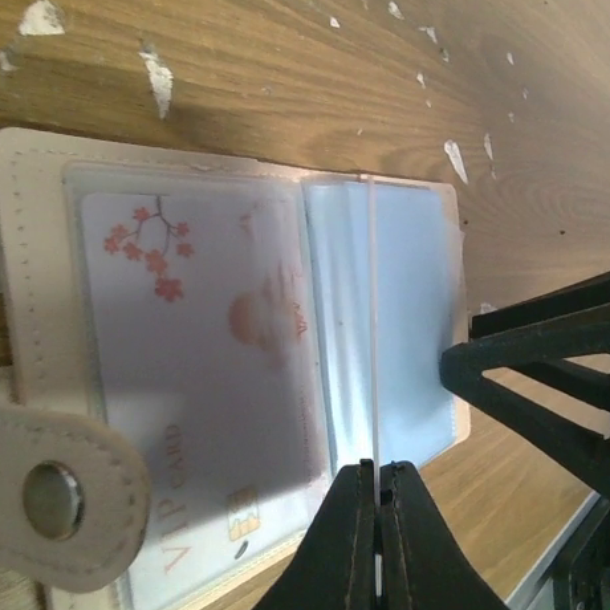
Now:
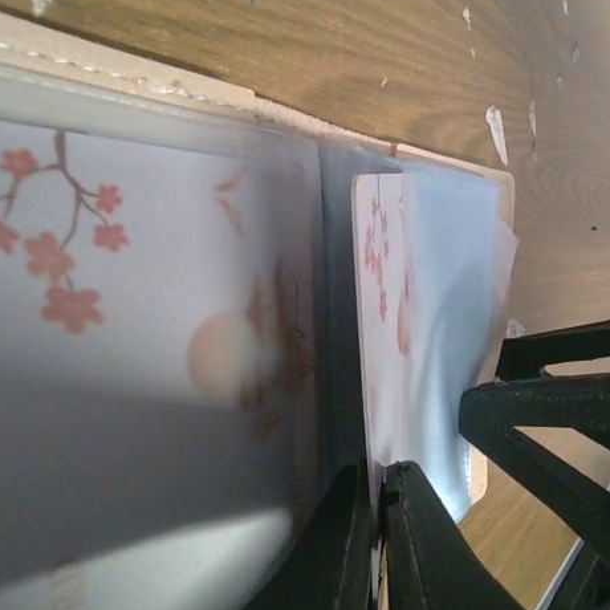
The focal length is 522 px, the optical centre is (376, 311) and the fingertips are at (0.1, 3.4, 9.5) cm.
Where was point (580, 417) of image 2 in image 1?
[528, 353]
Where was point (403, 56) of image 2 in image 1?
[373, 113]
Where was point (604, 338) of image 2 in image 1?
[548, 304]
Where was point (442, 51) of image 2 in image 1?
[402, 105]
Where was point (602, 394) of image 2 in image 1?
[540, 332]
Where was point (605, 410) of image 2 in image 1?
[544, 344]
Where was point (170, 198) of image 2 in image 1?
[217, 225]
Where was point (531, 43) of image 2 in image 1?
[480, 90]
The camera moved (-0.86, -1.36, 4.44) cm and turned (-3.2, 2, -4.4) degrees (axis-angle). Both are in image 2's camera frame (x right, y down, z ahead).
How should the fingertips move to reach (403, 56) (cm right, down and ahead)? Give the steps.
Match in image 1: (373, 113)
Lens distortion: small
Corrected for the turn = (373, 113) rotated by (3.2, -2, 4.4) degrees = (371, 79)
Shift in x = 371 − 403 = -32 px
Pixels from centre = 371 − 376 = -5 px
Depth = (focal length × move right − pixels from centre × move ahead) / shift = (522 × (-0.86) − (-5) × 4.44) / (-32) = (-448.92 − (-22.2)) / (-32) = -426.72 / (-32) = 13.3 cm
Right of the camera = (x − centre x) × depth / focal length = (403 − 376) × 13.3 / 522 = 0.7 cm
Down from the camera = (y − centre y) × depth / focal length = (56 − 311) × 13.3 / 522 = -6.5 cm
Offset = (right, down, depth) − fingertips = (0.7, -6.5, 13.3) − (0.1, 3.4, 9.5) = (0.6, -9.9, 3.8) cm
Between the fingers? no
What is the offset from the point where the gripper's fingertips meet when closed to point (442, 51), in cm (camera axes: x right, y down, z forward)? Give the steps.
Match in image 1: (402, 105)
Lens distortion: small
Corrected for the turn = (402, 105) rotated by (3.2, -2, 4.4) degrees = (401, 73)
Shift in x = 401 − 442 = -41 px
Pixels from centre = 401 − 376 = 25 px
Depth = (focal length × move right − pixels from centre × move ahead) / shift = (522 × (-0.86) − 25 × 4.44) / (-41) = (-448.92 − 111) / (-41) = -559.92 / (-41) = 13.7 cm
Right of the camera = (x − centre x) × depth / focal length = (442 − 376) × 13.7 / 522 = 1.7 cm
Down from the camera = (y − centre y) × depth / focal length = (51 − 311) × 13.7 / 522 = -6.8 cm
Offset = (right, down, depth) − fingertips = (1.7, -6.8, 13.7) − (0.1, 3.4, 9.5) = (1.6, -10.2, 4.2) cm
Between the fingers? no
